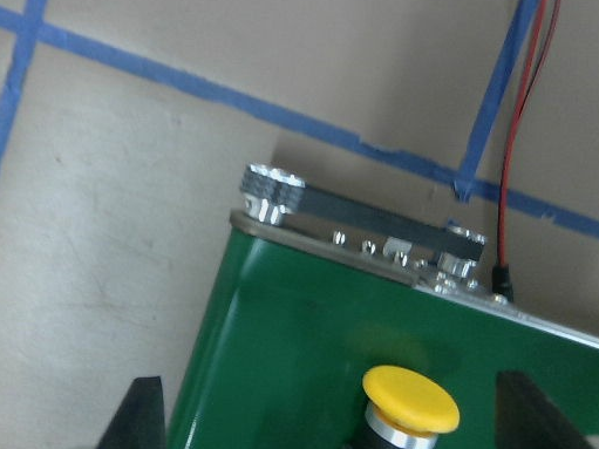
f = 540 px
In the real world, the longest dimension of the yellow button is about 4 centimetres.
